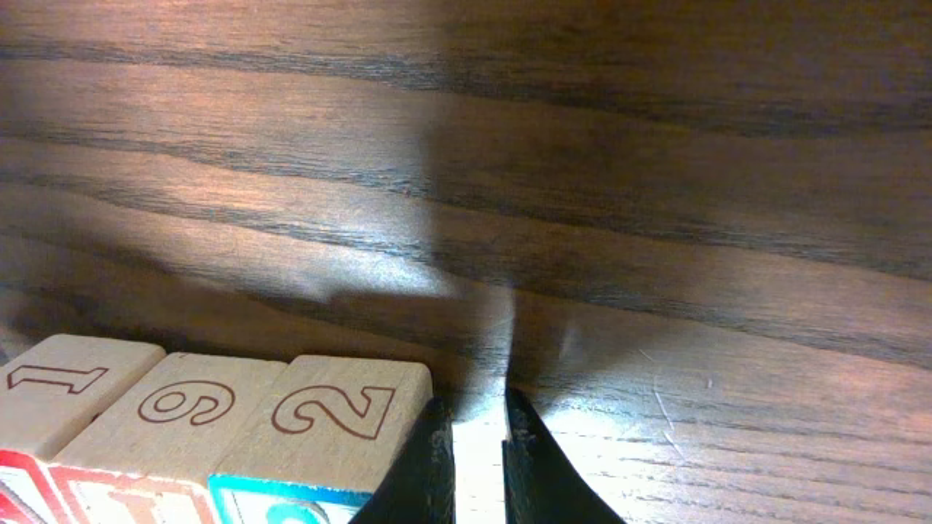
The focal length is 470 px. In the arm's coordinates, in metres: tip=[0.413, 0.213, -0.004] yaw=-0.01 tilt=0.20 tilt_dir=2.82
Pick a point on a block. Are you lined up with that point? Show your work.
Block: pixel (302, 470)
Going straight down, the gripper lands at: (464, 419)
Offset right in the picture ≈ -0.020 m
Offset up in the picture ≈ 0.010 m (as if seen from straight overhead; perspective puts the point's pixel below the landing spot)
Picture right, in the arm's axes = (cos(yaw), sin(yaw)) = (cos(-0.01), sin(-0.01)) = (1.000, -0.010)
Picture up, in the arm's axes = (-sin(yaw), cos(yaw)) = (0.010, 1.000)
Move = offset right * picture right + offset up * picture up = -0.020 * (1.000, -0.010) + 0.010 * (0.010, 1.000) = (-0.020, 0.010) m
New position = tip + move = (0.413, 0.213) + (-0.020, 0.010) = (0.393, 0.223) m
Length of the move = sqrt((-0.020)^2 + 0.010^2) = 0.022 m
Lined up (within 0.02 m)? 0.022 >= 0.02, so no
